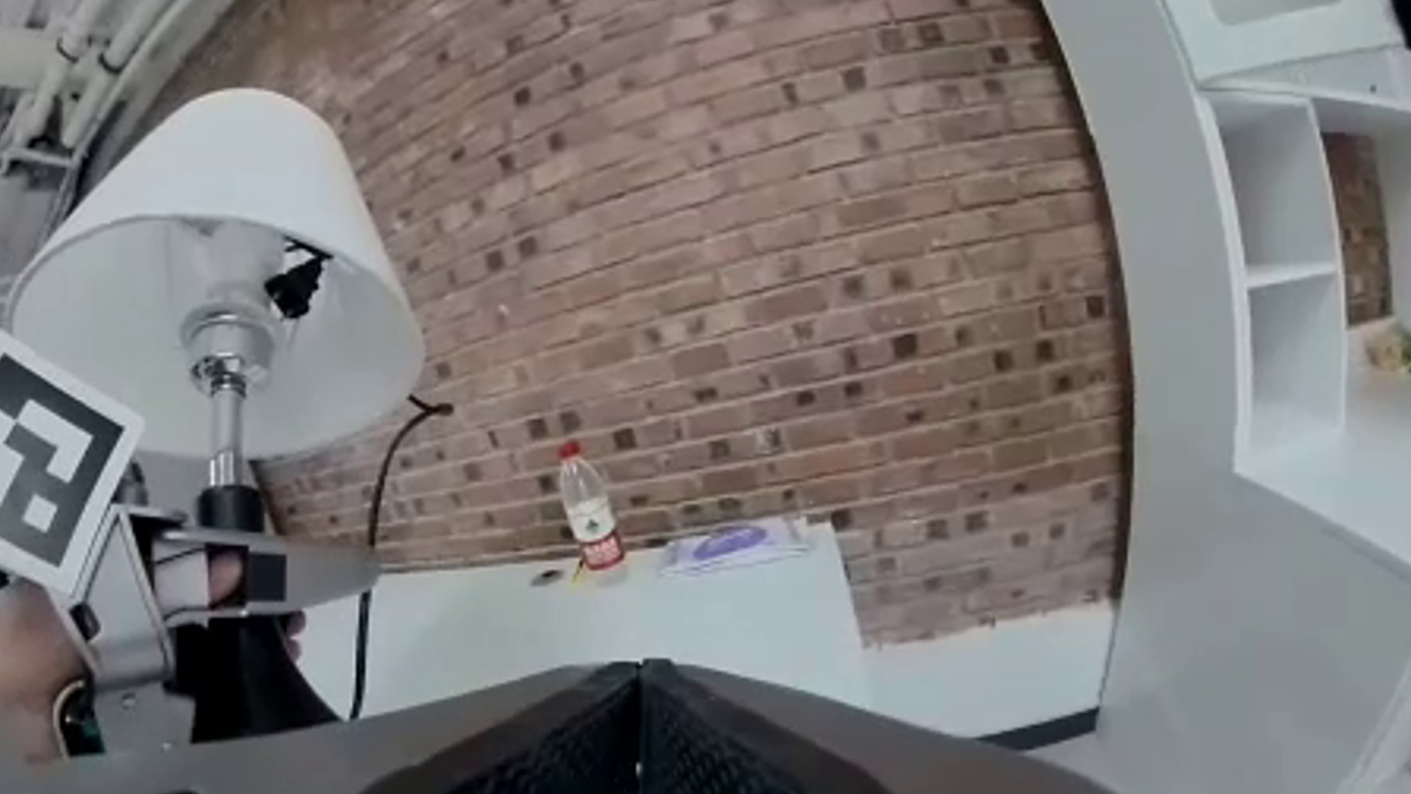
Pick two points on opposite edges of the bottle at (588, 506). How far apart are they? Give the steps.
Actual size ≈ 21.4 cm
Edges: (567, 443), (613, 580)
Size in the image = √((613 − 567)² + (580 − 443)²) = 145 px
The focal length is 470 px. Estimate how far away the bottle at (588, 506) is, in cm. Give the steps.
Distance from the camera = focal length × actual size ÷ size in the image = 470 × 21.4 ÷ 145 = 69.4 cm
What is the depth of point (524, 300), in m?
0.898
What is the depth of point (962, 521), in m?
0.792
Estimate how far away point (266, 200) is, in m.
0.153
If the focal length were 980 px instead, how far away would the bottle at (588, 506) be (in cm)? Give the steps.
Distance from the camera = focal length × actual size ÷ size in the image = 980 × 21.4 ÷ 145 = 144.6 cm
